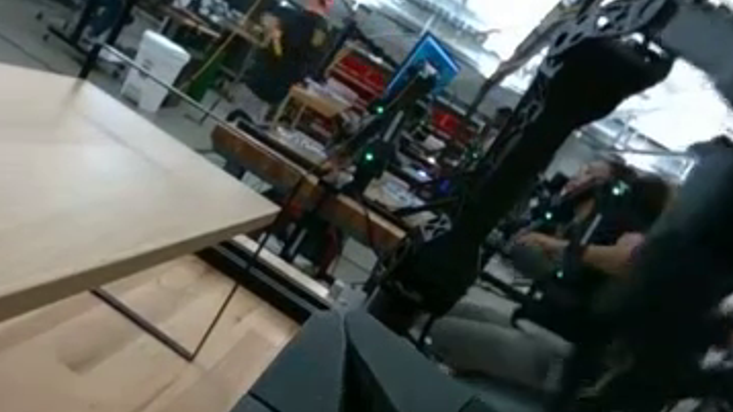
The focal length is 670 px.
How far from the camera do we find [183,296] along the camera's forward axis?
62.8 cm

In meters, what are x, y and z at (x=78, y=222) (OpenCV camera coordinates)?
(-0.120, 0.007, 0.263)

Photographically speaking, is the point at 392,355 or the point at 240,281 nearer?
the point at 392,355

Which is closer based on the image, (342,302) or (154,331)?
(154,331)

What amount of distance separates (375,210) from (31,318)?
1.50 metres

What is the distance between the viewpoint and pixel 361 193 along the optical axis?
1.94 meters

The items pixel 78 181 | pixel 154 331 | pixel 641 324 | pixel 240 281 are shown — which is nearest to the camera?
pixel 78 181

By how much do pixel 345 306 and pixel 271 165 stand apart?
108.1 centimetres

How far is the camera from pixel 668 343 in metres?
0.41

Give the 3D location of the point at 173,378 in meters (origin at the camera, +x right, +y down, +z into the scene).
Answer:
(-0.148, 0.131, 0.488)

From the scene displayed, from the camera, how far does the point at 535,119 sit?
67.5cm

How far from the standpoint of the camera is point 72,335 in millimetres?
457

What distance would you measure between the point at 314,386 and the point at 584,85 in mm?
625

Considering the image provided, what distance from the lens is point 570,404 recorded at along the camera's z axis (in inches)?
17.25

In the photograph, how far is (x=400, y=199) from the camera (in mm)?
2078

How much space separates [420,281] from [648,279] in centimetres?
33.0

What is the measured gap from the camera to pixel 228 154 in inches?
70.46

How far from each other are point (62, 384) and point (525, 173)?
0.47 meters

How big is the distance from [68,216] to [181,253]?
6.7 centimetres

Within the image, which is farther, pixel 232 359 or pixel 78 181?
pixel 232 359

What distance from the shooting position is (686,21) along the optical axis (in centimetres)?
54.1

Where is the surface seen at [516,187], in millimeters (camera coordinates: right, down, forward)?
(148, -18, 688)

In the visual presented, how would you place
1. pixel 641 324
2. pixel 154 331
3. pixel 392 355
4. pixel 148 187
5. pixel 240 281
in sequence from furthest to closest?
pixel 240 281, pixel 154 331, pixel 641 324, pixel 148 187, pixel 392 355
